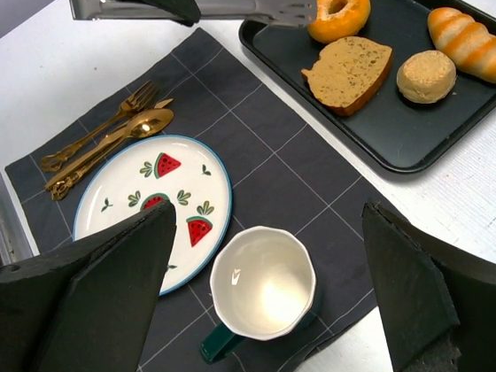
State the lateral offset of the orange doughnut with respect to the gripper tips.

About 80 mm to the right, I think.

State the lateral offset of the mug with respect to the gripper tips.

About 10 mm to the left, I think.

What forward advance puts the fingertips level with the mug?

The mug is 29 mm ahead.

